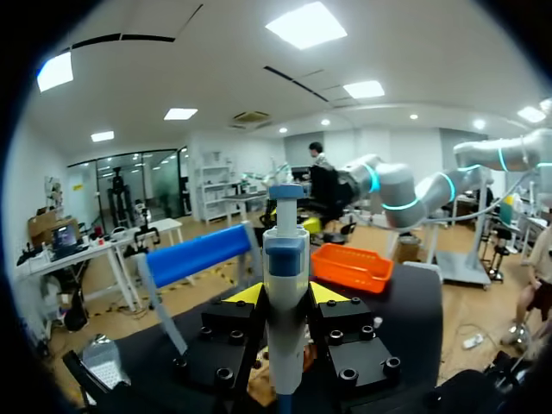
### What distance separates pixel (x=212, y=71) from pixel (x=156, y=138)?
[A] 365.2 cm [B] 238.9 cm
[A] 365.2 cm

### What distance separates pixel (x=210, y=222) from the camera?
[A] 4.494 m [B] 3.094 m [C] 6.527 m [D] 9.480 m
[A] 4.494 m

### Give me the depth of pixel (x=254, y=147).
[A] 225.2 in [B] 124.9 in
[A] 225.2 in

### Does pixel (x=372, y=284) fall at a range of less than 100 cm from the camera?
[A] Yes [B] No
[A] Yes

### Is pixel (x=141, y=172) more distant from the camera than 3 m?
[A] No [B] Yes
[B] Yes

